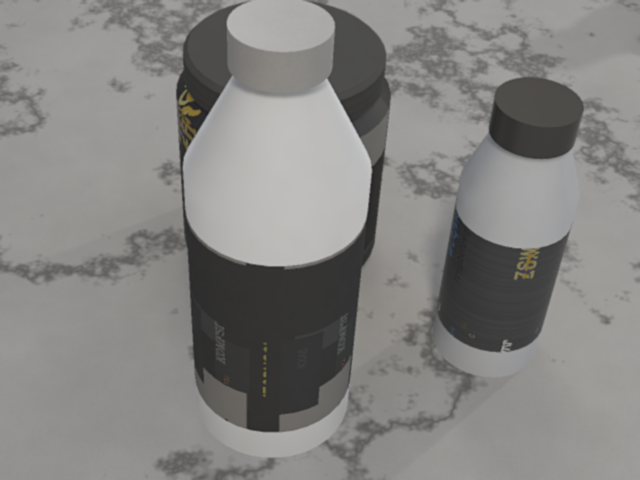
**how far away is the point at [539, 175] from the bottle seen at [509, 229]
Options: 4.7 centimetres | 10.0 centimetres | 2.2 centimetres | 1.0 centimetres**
2.2 centimetres

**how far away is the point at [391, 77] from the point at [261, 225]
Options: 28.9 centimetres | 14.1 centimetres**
28.9 centimetres

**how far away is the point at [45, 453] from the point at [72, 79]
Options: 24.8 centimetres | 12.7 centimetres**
24.8 centimetres

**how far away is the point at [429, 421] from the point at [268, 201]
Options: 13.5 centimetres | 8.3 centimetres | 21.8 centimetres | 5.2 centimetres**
13.5 centimetres

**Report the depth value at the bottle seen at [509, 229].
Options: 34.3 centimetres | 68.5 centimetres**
34.3 centimetres

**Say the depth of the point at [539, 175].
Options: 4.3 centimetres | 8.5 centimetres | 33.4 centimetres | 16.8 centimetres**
33.4 centimetres

